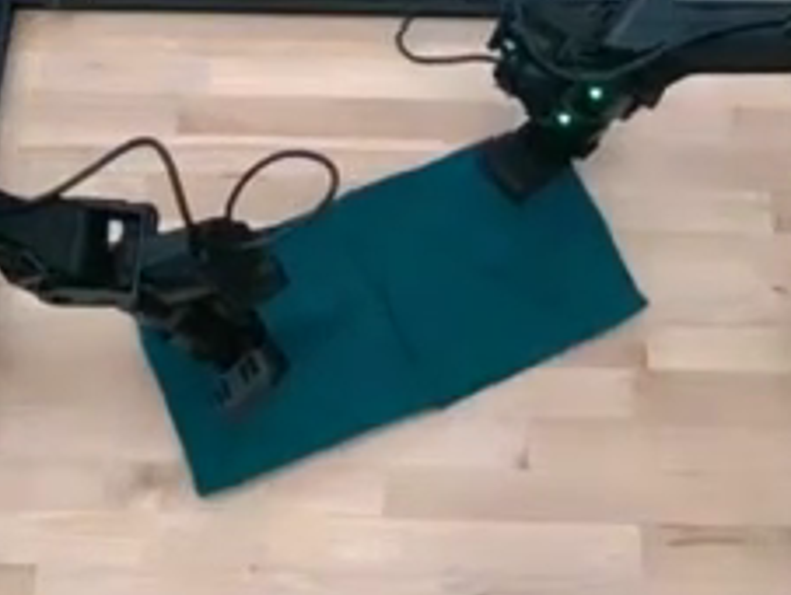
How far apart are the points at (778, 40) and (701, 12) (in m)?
0.087
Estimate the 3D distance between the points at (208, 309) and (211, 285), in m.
0.094
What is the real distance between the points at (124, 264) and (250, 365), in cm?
13.3
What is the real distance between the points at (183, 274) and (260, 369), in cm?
11.0
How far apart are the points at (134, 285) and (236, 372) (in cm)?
11.8
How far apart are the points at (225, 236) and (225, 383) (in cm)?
13.1
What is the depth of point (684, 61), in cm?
85.5
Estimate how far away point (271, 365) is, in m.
0.893
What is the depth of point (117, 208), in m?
0.854
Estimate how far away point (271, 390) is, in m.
0.888
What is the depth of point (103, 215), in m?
0.847
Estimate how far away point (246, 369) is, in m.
0.887
